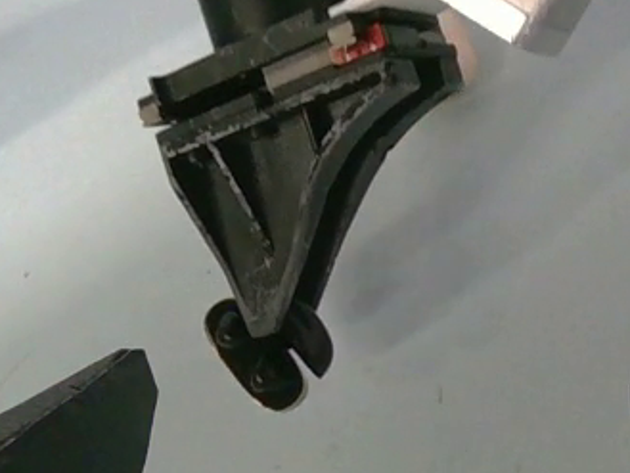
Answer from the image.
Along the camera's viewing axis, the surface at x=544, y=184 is 0.423m out.
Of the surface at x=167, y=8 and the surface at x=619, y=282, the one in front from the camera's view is the surface at x=619, y=282.
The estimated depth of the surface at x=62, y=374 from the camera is 0.442m.
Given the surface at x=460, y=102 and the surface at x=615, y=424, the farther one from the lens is the surface at x=460, y=102.
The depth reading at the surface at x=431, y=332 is 0.403m.
